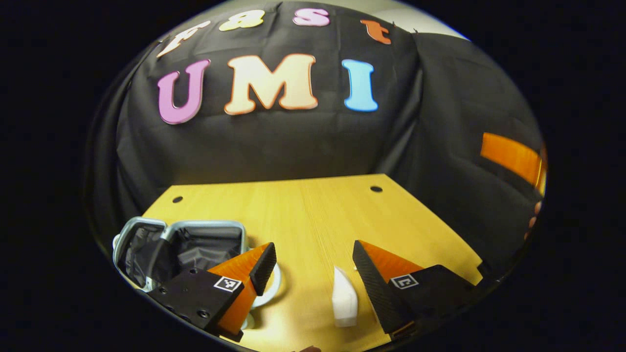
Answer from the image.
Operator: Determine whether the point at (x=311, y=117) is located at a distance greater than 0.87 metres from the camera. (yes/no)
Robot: No.
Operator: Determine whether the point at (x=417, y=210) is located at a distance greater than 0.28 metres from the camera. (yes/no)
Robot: Yes.
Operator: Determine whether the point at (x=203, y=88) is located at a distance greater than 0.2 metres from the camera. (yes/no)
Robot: Yes.
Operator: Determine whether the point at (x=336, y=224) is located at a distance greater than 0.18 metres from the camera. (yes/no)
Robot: Yes.
